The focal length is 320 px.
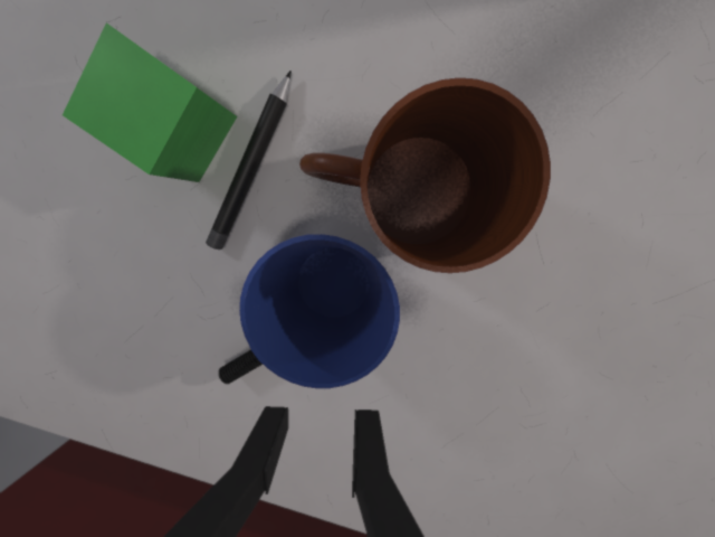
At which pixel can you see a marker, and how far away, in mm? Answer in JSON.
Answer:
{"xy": [249, 165], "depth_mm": 231}

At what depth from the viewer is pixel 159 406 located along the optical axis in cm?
28.3

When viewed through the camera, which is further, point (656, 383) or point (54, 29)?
point (656, 383)

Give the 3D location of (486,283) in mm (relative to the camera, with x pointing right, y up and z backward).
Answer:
(103, -12, -254)

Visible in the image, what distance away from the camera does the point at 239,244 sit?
254 millimetres

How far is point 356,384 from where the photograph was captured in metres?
0.273

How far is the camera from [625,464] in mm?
280

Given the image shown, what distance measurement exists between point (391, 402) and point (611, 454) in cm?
19.8

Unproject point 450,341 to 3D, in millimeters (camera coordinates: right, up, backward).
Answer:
(77, -61, -264)

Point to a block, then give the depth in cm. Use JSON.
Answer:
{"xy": [146, 111], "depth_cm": 18.3}

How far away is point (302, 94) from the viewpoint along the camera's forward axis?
0.764 ft

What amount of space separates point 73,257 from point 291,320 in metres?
0.193

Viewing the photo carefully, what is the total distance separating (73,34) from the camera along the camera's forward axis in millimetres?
230

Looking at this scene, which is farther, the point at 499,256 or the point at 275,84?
the point at 275,84

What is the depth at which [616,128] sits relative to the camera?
0.757 ft

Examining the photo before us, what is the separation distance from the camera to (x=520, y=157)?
0.157 metres

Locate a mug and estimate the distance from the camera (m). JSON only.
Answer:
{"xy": [449, 175], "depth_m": 0.236}

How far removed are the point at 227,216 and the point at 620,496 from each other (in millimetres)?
415

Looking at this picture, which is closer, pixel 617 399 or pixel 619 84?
pixel 619 84

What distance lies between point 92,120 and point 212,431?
0.254m

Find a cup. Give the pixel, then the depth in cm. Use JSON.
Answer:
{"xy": [320, 311], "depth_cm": 25.8}
